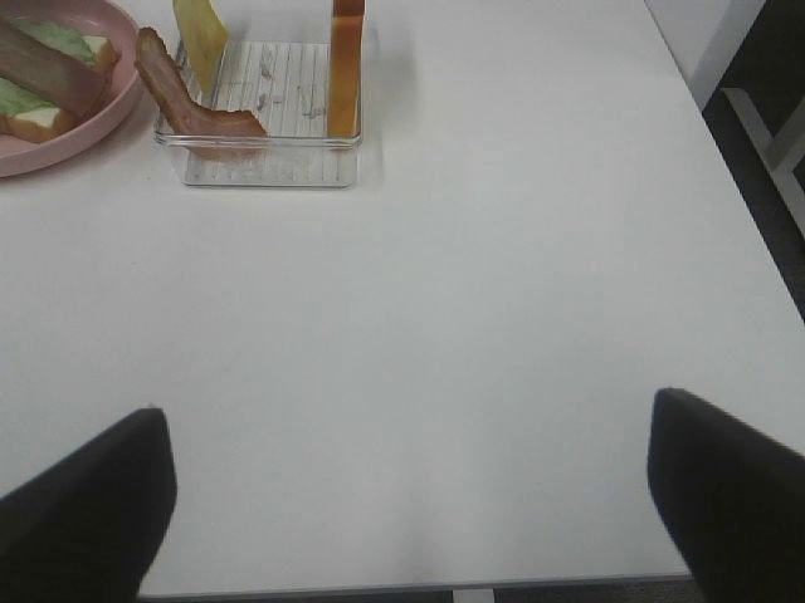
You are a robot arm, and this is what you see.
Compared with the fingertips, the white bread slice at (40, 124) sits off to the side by 239mm left.
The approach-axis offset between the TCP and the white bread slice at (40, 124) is 346mm.
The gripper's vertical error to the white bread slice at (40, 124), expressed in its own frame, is 16mm up.
